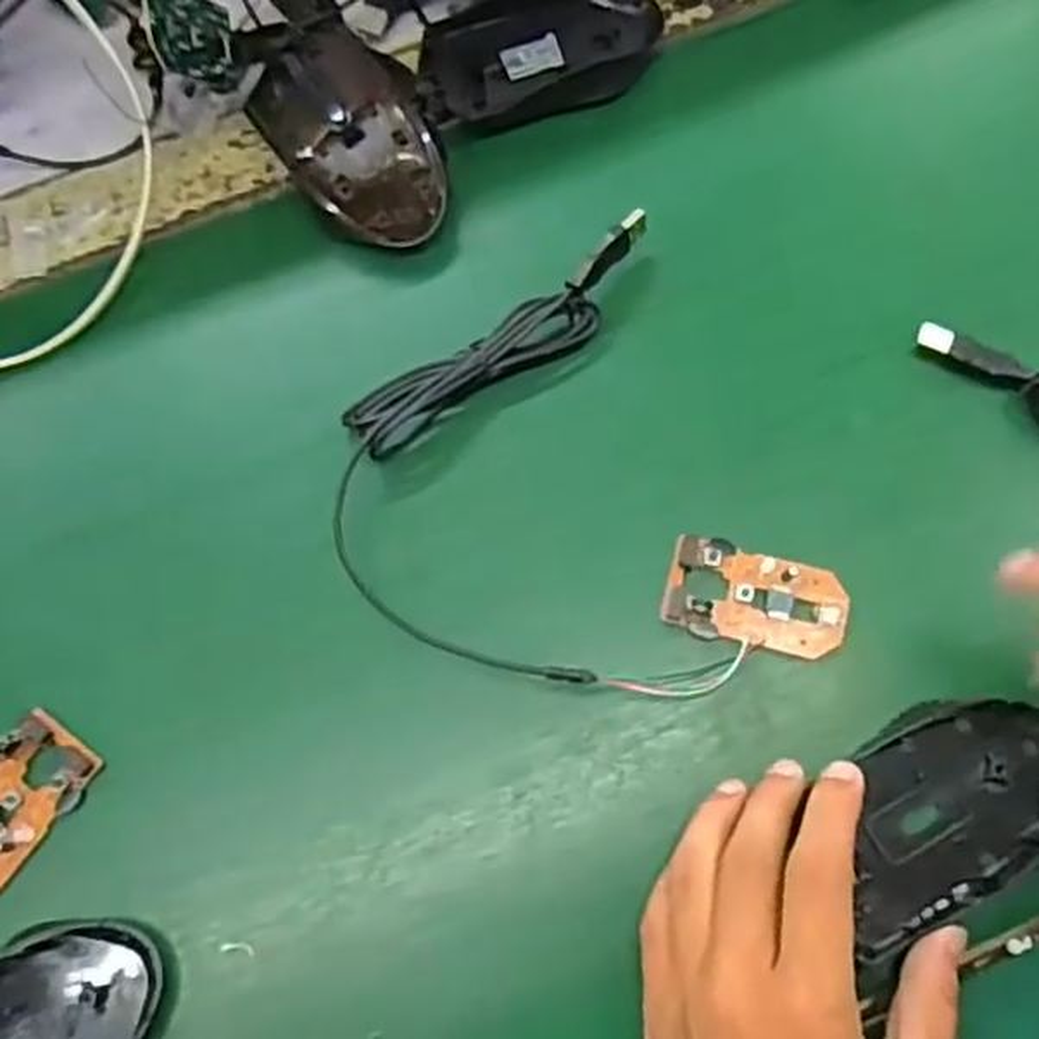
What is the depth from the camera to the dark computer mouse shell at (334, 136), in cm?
44.1
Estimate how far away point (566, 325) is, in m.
0.378
